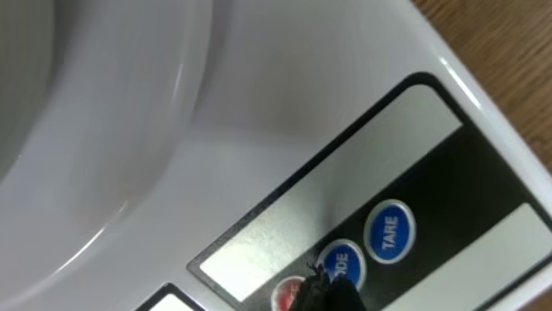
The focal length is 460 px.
<question>Depth to the spot at pixel (297, 78), please. Tell me briefly.</question>
<answer>Somewhere near 94mm.</answer>
<question>How much distance lies between the spot at pixel (297, 78) and the spot at pixel (517, 74), point to point? Tell me briefly.</question>
<answer>Approximately 56mm.</answer>
<question>The spot at pixel (258, 257) is how far from the camera? Tell me briefly.</question>
<answer>Somewhere near 107mm.</answer>
<question>Does the spot at pixel (101, 191) fall at a range of less than 200mm from the camera? Write 1 for yes and 0 for no.</question>
<answer>1</answer>
